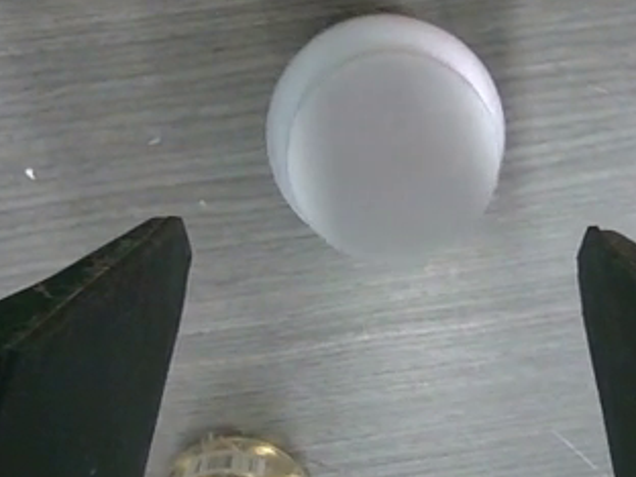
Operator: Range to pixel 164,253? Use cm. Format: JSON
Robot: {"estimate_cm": 14}
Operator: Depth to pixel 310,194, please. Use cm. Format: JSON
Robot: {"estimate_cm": 14}
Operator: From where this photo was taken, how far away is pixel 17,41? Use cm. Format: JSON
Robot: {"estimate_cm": 22}
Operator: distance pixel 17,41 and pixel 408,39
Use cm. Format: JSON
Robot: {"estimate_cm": 13}
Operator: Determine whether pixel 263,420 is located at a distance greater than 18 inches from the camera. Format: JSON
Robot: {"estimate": false}
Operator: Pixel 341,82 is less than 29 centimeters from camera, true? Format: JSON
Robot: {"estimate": true}
